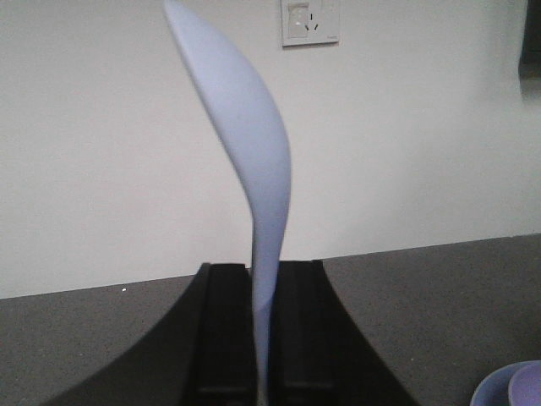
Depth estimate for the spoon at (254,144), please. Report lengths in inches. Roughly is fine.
3
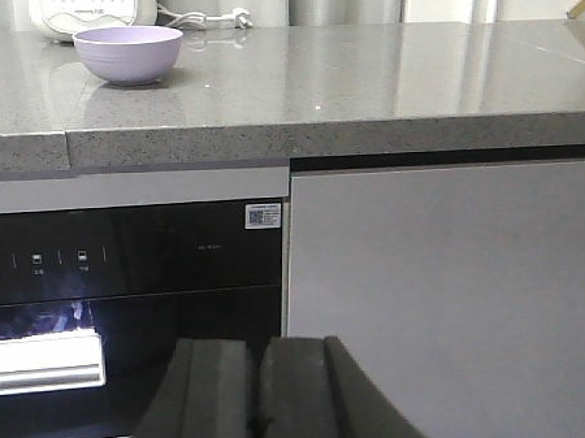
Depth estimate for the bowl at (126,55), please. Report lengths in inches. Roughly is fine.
29
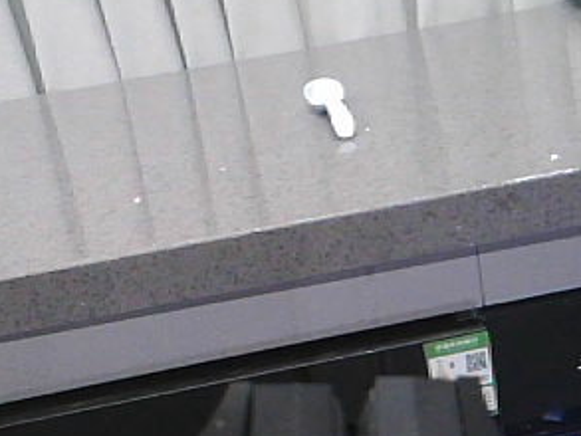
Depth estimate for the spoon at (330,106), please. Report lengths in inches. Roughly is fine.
32
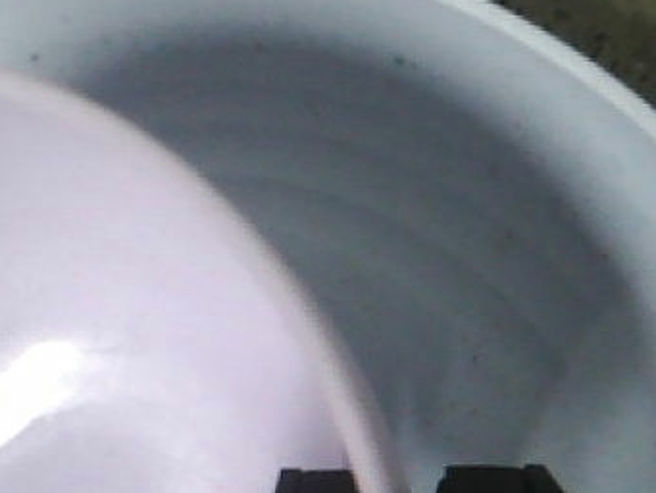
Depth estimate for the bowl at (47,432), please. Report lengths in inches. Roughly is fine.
6
